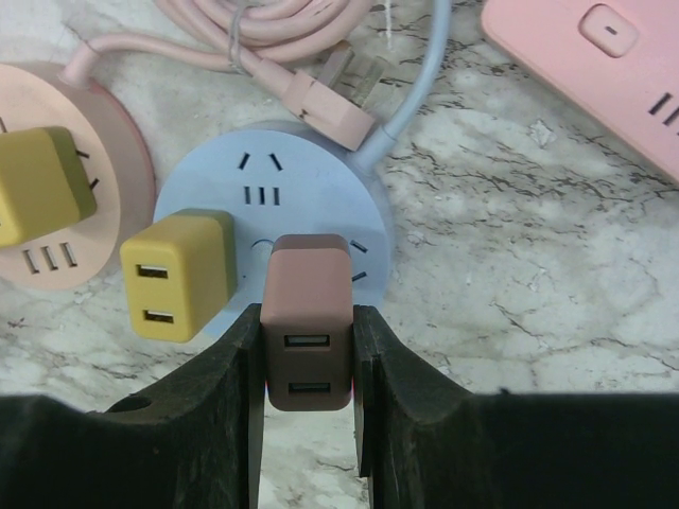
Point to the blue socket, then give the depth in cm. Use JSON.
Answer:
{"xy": [306, 180], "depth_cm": 18.6}

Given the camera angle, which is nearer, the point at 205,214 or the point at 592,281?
the point at 205,214

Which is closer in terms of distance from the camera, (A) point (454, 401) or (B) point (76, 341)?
(A) point (454, 401)

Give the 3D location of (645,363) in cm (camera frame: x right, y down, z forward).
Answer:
(14.4, 5.1, 21.6)

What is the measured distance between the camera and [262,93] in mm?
205

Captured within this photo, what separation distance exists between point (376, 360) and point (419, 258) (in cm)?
12.8

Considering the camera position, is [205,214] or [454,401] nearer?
[454,401]

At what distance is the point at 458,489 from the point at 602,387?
0.22m

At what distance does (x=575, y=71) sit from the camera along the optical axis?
0.511 ft

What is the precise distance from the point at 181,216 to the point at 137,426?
14.8 centimetres

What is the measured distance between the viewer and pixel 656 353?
21.4 cm

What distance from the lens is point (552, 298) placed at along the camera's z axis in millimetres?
214

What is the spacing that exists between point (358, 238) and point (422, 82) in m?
0.07

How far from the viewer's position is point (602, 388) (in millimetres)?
225

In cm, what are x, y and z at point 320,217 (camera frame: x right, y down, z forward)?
(-0.8, -1.5, 19.0)

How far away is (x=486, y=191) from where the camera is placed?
20.2 cm

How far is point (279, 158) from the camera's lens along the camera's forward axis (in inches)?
7.26

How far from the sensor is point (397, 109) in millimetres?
182
